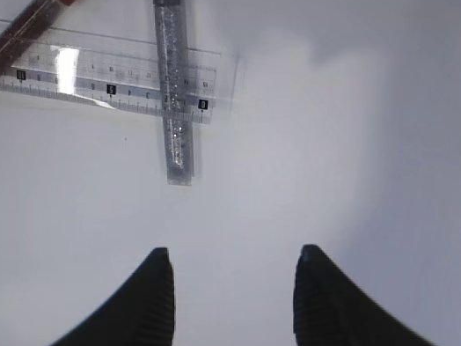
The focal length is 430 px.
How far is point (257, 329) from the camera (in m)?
0.29
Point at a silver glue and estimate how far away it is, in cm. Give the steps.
Position in the image: (171, 79)
Endpoints: (159, 80), (186, 78)
Size in the image = √((186 - 159)² + (80 - 78)²) = 27 px
True size ≈ 1.4 cm
Distance from the camera = focal length · true size / size in the image = 430 · 1.4 / 27 = 22.3 cm
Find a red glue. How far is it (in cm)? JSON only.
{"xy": [14, 40], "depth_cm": 23.1}
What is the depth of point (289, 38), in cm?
22.3
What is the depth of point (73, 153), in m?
0.26
